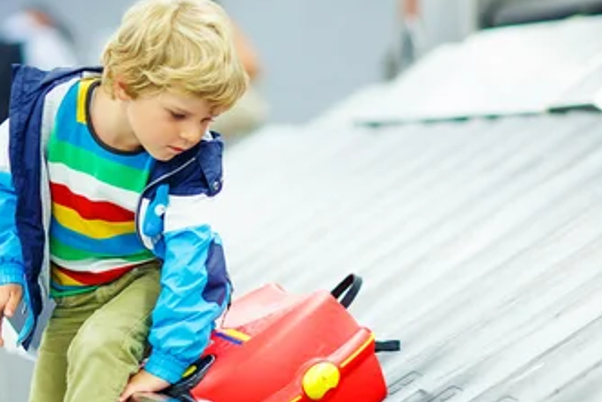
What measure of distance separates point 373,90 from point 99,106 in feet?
11.2

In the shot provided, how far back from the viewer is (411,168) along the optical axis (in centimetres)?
403

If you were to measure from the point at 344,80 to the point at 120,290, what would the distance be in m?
11.7

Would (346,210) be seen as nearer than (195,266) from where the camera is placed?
No

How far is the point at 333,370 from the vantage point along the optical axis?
226 centimetres

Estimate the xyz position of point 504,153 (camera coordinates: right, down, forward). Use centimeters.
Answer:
(53, -12, 376)

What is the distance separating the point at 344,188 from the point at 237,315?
170 cm

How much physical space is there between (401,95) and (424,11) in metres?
1.61

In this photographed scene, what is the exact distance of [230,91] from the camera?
216 centimetres

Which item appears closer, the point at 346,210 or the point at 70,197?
the point at 70,197

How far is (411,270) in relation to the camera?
3.14 meters

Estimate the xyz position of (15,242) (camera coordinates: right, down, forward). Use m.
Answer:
(-0.47, 0.07, 2.35)

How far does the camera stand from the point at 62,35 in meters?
9.46

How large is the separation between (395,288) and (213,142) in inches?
35.4

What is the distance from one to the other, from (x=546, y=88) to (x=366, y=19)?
9728 millimetres

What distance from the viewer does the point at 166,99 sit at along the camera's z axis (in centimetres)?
215

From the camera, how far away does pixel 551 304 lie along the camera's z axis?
2.59 metres

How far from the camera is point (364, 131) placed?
4779 mm

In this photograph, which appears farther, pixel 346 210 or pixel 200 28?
pixel 346 210

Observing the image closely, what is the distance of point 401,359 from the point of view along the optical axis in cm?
267

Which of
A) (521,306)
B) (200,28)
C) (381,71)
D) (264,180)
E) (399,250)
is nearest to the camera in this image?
(200,28)

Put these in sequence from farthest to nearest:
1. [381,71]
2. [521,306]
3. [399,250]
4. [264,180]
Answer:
[381,71] > [264,180] > [399,250] > [521,306]

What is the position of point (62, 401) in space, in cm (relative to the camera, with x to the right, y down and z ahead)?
(-41, 34, 245)
